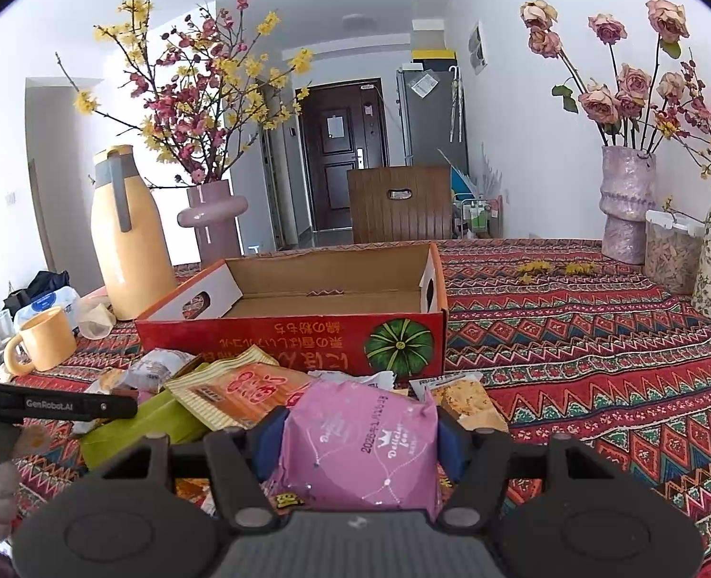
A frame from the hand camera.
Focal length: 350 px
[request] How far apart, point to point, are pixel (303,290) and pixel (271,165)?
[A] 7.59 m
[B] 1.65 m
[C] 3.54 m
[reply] C
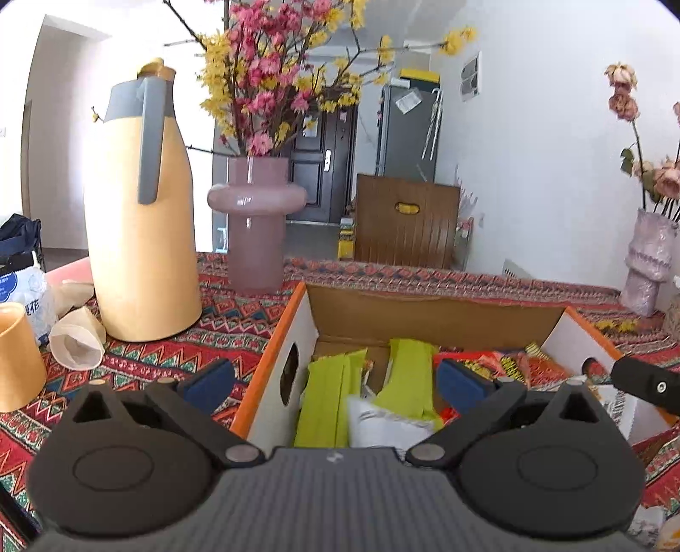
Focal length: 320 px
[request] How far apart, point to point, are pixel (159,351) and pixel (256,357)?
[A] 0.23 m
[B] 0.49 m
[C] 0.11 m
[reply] C
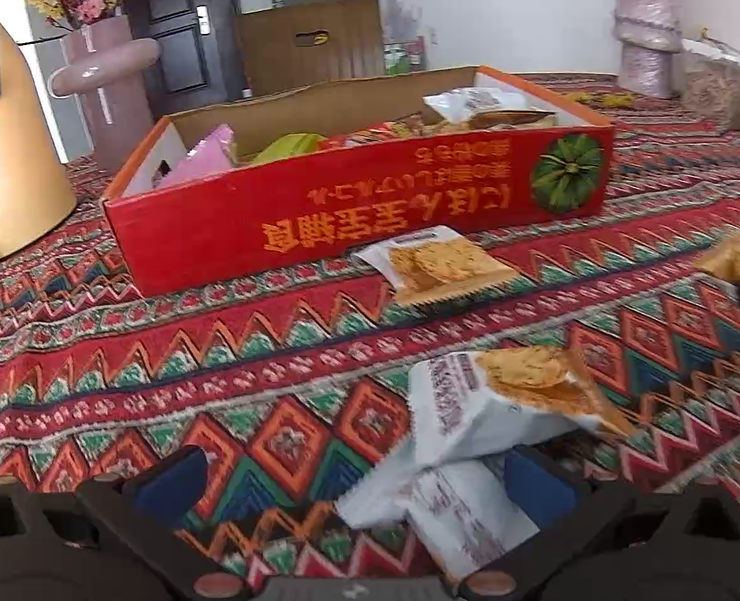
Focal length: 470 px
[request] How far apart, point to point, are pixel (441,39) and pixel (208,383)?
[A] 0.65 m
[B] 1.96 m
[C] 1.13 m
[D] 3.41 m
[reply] B
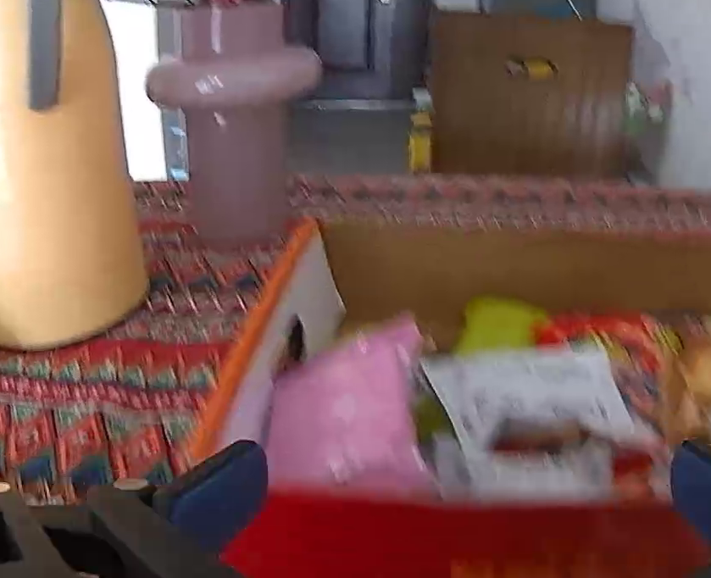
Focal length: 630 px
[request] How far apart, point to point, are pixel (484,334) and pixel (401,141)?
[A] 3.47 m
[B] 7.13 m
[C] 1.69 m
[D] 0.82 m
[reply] A
